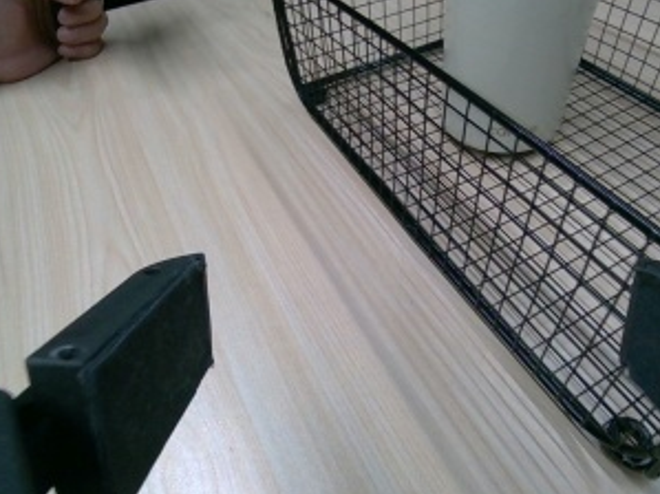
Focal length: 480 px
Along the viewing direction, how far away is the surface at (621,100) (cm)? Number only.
32.4
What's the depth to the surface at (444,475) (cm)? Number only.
18.1
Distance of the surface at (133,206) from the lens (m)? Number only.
0.307
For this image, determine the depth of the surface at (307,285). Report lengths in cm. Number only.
25.0
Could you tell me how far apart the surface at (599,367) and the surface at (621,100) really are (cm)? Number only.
22.1
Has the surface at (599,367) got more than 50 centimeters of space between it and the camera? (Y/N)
N
